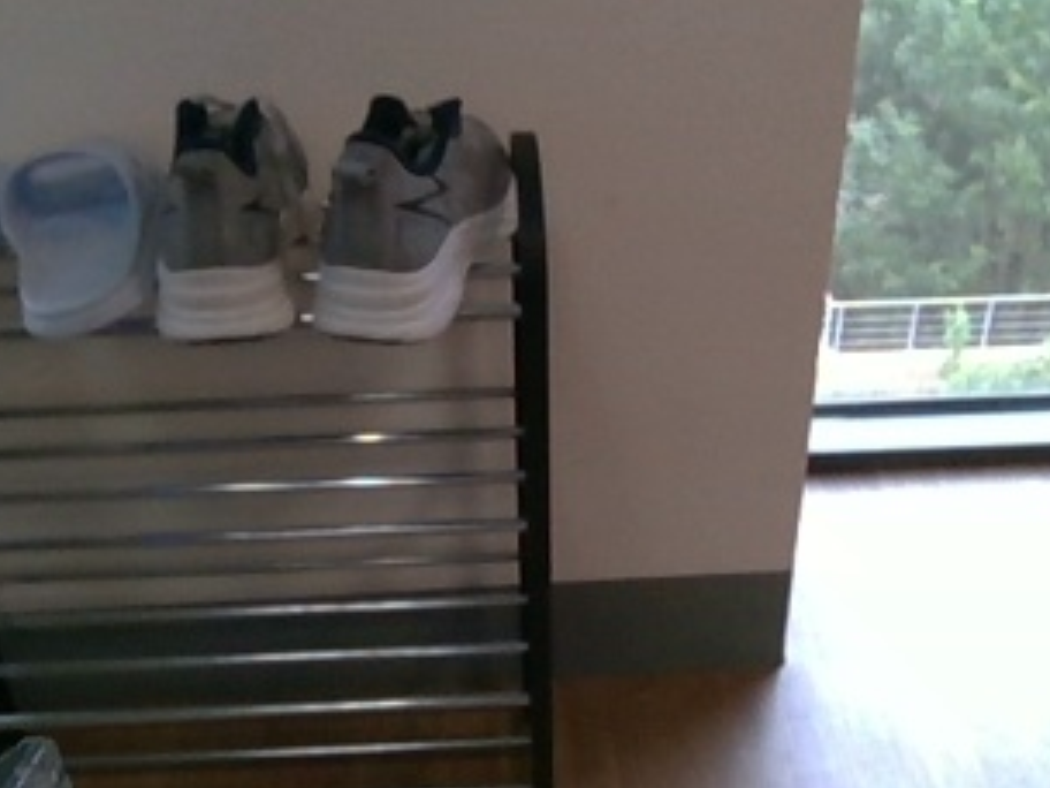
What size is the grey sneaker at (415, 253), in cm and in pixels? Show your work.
Real size: about 14.3 cm
Edges: (406, 340), (432, 109)
Size in pixels = sqrt((432 - 406)^2 + (340 - 109)^2) = 232 px
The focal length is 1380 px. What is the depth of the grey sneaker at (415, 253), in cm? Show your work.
Distance = focal length * real size / size in pixels = 1380 * 14.3 / 232 = 85.1 cm
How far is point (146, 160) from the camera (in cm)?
94.4
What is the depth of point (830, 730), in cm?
119.5
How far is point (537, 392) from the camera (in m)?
0.889
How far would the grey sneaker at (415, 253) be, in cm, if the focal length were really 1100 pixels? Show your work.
Distance = focal length * real size / size in pixels = 1100 * 14.3 / 232 = 67.8 cm
